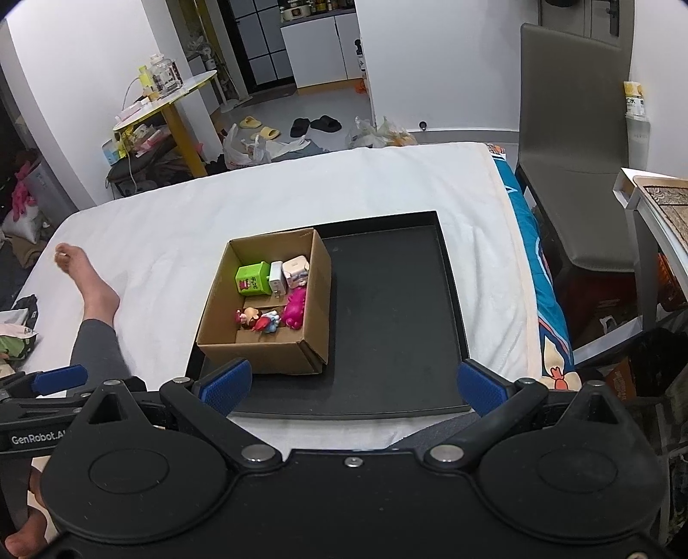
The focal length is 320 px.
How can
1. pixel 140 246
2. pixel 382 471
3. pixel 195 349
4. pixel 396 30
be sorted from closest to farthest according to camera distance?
pixel 382 471 < pixel 195 349 < pixel 140 246 < pixel 396 30

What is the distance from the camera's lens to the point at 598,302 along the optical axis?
2.009 feet

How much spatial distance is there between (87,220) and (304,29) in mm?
2257

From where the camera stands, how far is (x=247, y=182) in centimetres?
82.1

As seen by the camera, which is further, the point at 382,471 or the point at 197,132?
the point at 197,132

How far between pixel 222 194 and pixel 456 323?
69.8 centimetres

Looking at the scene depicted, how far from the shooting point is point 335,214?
0.66 m

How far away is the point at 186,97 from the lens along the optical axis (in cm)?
155.4

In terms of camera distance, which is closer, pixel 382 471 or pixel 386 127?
pixel 382 471

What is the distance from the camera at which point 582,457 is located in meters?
0.05

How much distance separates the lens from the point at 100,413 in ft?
0.20

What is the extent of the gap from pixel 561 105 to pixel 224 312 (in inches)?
37.04

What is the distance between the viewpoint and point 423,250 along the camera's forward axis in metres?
0.54

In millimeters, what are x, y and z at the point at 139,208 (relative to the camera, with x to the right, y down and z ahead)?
(-730, -263, 899)

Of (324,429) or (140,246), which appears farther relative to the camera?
(140,246)

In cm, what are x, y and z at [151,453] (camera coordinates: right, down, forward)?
(-4.1, 3.4, 4.9)

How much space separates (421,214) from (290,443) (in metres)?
0.43

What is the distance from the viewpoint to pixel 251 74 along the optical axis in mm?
2797

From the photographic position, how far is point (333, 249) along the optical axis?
57.8 cm

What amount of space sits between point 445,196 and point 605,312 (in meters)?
0.52

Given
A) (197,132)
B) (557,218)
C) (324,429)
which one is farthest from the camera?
(197,132)

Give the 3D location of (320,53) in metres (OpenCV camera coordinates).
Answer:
(-0.287, -1.990, 2.225)

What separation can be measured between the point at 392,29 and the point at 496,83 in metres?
0.60
